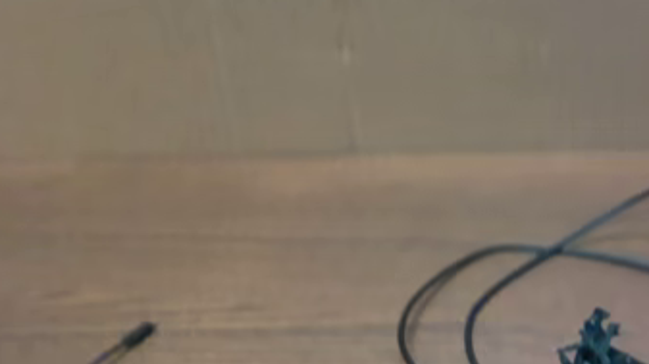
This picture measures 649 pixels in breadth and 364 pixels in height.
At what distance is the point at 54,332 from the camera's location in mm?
509

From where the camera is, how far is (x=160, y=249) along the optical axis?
23.44 inches

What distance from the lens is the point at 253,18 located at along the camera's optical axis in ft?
2.168

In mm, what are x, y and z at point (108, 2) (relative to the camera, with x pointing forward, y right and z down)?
(692, -250, -207)

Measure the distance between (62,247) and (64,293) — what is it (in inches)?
3.36

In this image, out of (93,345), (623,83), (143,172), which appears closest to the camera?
(93,345)

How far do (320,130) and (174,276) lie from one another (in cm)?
24.6

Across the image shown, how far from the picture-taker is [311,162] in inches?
27.92

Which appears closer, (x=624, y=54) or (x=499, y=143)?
(x=624, y=54)

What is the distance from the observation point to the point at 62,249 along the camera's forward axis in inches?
24.42

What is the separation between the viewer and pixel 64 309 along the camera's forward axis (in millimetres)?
533

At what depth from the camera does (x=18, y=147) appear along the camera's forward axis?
2.732 feet

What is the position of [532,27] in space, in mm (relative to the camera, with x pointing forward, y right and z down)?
(601, 195, -146)

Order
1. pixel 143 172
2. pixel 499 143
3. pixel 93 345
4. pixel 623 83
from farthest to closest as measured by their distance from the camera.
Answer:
pixel 143 172, pixel 499 143, pixel 623 83, pixel 93 345

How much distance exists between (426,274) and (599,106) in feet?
0.850

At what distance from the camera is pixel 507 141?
663 millimetres

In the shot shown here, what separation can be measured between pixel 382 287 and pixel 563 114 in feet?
0.899

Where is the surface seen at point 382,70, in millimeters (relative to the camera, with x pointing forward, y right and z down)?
(657, 59, -117)

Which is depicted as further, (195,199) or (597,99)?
(195,199)

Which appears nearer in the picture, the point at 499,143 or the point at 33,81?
the point at 499,143

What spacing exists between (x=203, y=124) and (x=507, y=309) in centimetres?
42.1

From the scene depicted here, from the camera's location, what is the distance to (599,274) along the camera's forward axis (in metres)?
0.486

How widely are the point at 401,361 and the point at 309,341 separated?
0.069 metres
